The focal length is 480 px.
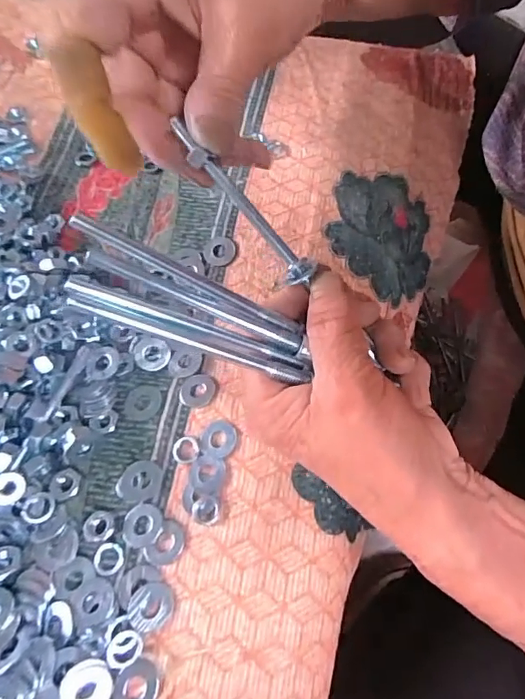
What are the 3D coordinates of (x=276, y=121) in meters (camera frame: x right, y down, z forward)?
(0.014, -0.165, 0.322)

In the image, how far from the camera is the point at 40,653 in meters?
0.244

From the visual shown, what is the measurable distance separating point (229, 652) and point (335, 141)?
287mm

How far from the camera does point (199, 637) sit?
0.238 m

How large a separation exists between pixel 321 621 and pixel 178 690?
64mm

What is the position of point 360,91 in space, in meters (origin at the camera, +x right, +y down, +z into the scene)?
(0.075, -0.194, 0.321)

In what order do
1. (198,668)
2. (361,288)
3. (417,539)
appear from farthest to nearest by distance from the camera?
(361,288) → (198,668) → (417,539)

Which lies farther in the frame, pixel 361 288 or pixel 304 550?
pixel 361 288

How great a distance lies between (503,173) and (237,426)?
0.836ft

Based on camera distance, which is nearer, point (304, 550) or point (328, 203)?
point (304, 550)

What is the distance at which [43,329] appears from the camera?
0.281 meters

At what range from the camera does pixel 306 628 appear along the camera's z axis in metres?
0.235

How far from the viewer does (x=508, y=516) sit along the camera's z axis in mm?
205

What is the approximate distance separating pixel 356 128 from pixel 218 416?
214 mm

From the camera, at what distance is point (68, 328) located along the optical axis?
0.286 metres

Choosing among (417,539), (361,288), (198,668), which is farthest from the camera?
(361,288)

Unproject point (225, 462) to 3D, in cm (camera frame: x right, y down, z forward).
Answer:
(-1.2, 5.2, 25.7)

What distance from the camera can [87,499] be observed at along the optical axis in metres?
0.267

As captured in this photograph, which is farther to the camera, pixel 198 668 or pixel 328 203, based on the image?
pixel 328 203

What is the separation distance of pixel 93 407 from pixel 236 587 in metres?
0.115

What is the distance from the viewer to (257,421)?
0.690 feet

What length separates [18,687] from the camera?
238mm

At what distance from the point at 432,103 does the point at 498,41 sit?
203 mm
